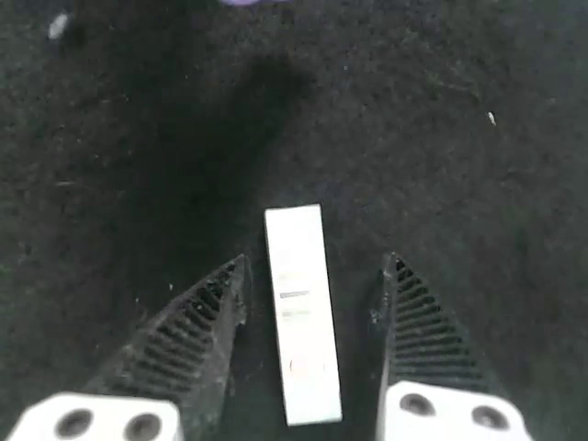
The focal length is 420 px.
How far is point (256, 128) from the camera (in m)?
0.145
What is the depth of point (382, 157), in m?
0.147
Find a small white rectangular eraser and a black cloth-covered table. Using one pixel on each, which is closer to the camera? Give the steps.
Small white rectangular eraser: pixel (299, 312), depth ≈ 12.5 cm
Black cloth-covered table: pixel (459, 110), depth ≈ 14.9 cm
Depths: 12.5 < 14.9
Answer: small white rectangular eraser
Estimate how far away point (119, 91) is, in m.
0.142
